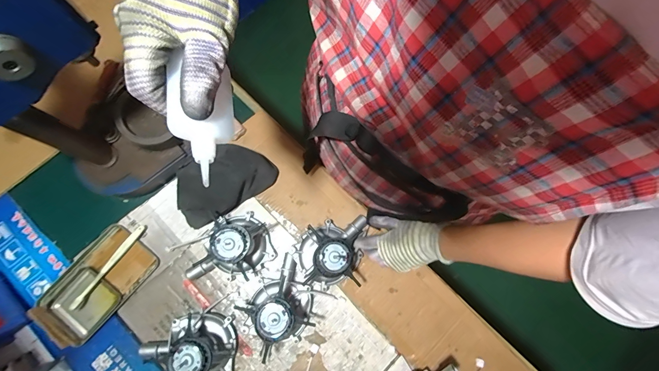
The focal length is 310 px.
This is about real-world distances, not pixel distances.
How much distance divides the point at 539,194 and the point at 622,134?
5.4cm

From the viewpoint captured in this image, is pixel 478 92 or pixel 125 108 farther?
pixel 125 108

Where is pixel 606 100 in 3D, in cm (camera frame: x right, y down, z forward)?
(11.5, -3.5, 12.9)

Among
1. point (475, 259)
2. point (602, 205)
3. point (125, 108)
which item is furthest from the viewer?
point (125, 108)

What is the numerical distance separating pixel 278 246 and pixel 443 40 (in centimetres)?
51.1

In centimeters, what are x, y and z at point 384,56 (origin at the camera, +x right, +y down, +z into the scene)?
(3.7, -8.6, 20.8)

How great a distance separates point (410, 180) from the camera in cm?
34.7

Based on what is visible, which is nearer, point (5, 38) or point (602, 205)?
point (602, 205)

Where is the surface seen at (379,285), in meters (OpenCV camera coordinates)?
(0.096, 0.194, 0.602)

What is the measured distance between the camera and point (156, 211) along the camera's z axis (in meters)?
0.611

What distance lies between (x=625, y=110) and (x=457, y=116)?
2.84 inches

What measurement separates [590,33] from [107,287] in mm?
724

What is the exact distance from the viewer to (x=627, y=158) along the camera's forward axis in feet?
0.461

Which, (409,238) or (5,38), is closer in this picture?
(5,38)

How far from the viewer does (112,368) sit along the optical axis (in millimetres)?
550

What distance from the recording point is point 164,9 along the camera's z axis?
19.8 cm

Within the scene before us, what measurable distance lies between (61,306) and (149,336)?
0.165 meters

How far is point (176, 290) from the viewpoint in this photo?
58.6 cm

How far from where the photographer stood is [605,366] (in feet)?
4.254

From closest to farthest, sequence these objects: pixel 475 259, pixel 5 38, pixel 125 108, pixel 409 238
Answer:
pixel 5 38, pixel 475 259, pixel 409 238, pixel 125 108

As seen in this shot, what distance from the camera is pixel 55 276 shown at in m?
0.577

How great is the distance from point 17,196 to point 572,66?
852mm

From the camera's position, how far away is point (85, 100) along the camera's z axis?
0.642 m
